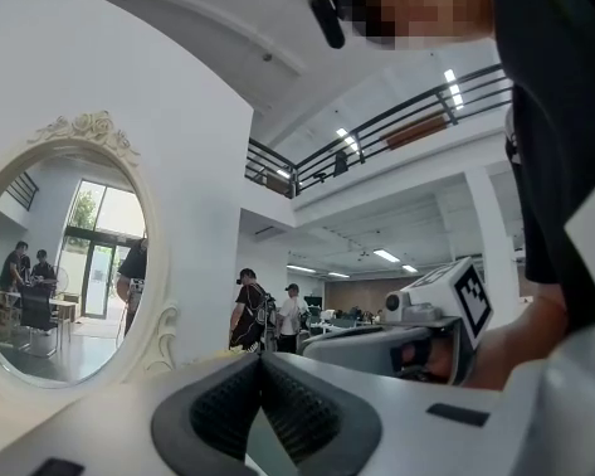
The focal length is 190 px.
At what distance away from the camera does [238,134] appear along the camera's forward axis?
0.704 meters

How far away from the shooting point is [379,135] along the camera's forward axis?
9.026 ft

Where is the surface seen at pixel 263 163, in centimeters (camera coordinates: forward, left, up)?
(343.3, 59.6, 140.8)

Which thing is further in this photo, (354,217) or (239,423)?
(354,217)

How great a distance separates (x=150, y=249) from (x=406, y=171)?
2.410 meters

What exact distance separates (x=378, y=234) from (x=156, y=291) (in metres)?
3.916

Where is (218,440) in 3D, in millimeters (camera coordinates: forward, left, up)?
(49, 30, -86)

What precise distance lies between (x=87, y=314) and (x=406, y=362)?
22.22 inches

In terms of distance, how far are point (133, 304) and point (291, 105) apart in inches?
177.05

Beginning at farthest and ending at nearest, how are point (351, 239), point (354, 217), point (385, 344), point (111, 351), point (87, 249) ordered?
point (351, 239), point (354, 217), point (87, 249), point (111, 351), point (385, 344)

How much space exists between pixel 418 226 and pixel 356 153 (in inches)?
64.10

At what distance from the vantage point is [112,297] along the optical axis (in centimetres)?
28.5

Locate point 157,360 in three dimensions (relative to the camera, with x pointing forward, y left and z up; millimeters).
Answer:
(292, 302, -269)

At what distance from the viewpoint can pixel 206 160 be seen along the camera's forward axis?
0.554 meters

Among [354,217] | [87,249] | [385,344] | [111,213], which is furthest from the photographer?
[354,217]

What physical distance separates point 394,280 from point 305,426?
5.701 m

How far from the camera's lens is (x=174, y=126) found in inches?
18.83

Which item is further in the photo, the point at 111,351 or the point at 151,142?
the point at 151,142

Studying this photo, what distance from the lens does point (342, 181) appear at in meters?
2.594

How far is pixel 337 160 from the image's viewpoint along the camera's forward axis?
125.22 inches

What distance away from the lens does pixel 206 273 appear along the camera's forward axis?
47.6cm

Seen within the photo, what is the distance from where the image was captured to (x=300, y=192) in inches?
138.62
